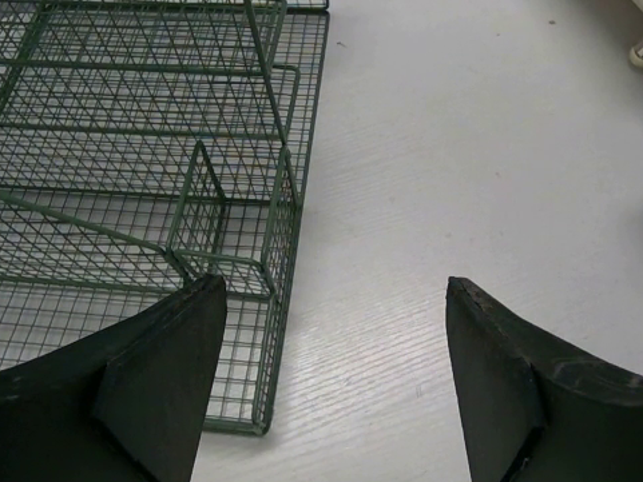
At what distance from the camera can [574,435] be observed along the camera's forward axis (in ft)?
0.199

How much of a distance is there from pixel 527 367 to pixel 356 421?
0.956ft

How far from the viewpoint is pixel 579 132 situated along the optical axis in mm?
431

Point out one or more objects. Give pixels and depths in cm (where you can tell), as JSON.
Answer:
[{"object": "bare desk", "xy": [469, 144], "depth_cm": 43.7}, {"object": "cage", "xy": [108, 144]}]

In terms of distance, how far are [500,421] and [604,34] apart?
0.504m

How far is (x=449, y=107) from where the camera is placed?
45.6cm

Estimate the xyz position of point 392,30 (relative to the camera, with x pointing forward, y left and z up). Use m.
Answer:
(0.501, -0.069, 0.205)

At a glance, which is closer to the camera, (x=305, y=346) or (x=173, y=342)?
(x=173, y=342)

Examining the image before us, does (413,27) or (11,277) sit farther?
(413,27)

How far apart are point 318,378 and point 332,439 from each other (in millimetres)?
41

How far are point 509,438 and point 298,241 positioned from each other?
334 millimetres

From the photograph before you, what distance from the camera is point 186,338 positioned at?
0.387ft

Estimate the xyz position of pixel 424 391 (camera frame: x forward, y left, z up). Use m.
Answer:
(0.356, -0.070, -0.103)

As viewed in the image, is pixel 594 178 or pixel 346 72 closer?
pixel 594 178

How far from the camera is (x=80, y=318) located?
0.405 meters

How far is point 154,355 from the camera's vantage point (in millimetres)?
101

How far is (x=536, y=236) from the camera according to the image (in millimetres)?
395

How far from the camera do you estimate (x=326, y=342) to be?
1.241ft
